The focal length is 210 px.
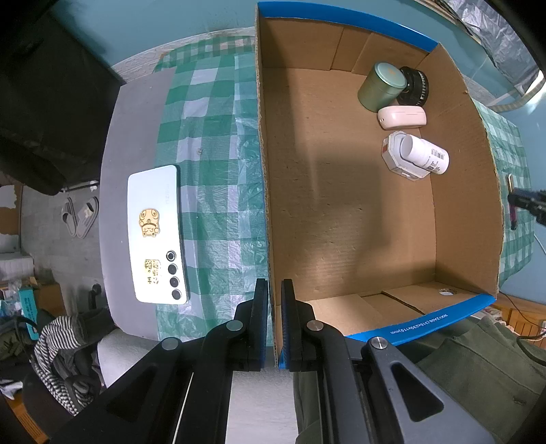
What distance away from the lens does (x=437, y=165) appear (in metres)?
0.169

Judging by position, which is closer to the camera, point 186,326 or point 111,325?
point 186,326

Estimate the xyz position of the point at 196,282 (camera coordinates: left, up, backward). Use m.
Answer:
(0.082, -0.058, -0.213)

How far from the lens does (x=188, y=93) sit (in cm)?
21.8

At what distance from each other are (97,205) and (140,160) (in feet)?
3.557

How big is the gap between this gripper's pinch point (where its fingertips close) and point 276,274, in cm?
8.4

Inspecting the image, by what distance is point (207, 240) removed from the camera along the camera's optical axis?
0.704 feet

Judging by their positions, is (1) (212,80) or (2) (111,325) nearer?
(1) (212,80)

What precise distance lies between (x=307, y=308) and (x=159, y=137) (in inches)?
9.95

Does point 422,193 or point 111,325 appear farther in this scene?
point 111,325

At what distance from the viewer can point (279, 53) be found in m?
0.187

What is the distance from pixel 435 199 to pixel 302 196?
7.14 inches

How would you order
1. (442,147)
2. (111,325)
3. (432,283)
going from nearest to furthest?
(442,147) < (432,283) < (111,325)

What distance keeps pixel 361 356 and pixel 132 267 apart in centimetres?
25.0

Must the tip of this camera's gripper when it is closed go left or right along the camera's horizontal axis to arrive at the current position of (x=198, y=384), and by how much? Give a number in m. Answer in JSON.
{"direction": "left", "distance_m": 0.022}

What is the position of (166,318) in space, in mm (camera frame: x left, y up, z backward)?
(127, -107, -213)

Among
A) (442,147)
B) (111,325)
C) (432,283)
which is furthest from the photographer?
(111,325)

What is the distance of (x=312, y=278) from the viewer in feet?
0.702

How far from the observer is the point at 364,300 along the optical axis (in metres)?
0.191

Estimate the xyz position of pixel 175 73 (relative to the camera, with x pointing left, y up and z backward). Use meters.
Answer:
(0.140, 0.228, -0.218)

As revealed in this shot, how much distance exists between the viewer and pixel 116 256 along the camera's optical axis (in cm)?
21.5

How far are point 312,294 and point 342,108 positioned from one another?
8.75 inches

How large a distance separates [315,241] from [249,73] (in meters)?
0.229

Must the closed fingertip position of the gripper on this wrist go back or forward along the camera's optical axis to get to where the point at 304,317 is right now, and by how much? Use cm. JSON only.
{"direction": "back", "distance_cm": 4.3}

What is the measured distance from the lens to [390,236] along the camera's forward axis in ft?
0.702

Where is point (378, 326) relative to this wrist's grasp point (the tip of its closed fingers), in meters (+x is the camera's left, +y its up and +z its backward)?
(-0.084, -0.041, -0.006)

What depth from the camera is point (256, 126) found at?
21.7cm
